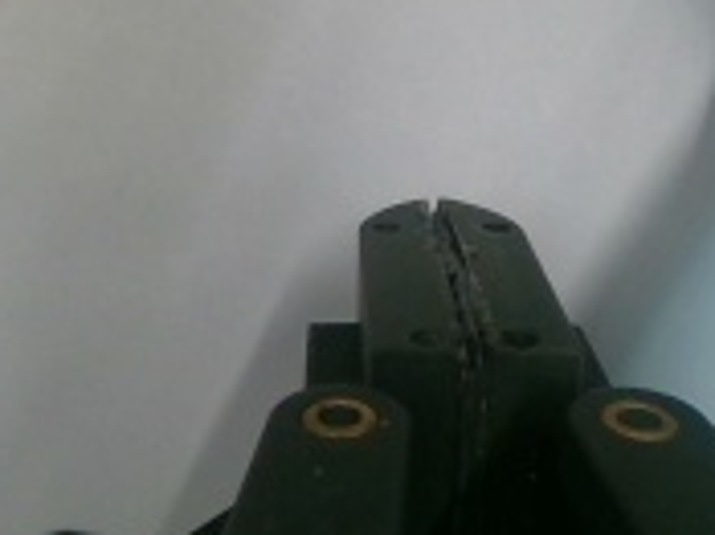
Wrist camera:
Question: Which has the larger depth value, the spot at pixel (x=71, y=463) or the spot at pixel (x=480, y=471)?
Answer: The spot at pixel (x=71, y=463)

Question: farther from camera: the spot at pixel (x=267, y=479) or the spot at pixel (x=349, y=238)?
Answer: The spot at pixel (x=349, y=238)

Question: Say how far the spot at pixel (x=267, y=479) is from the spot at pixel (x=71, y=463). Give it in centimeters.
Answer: 5.3 cm

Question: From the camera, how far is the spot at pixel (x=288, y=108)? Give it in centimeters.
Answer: 12.0 cm

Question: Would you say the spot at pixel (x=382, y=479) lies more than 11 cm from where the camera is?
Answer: No

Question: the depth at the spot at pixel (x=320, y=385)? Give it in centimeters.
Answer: 7.6 cm

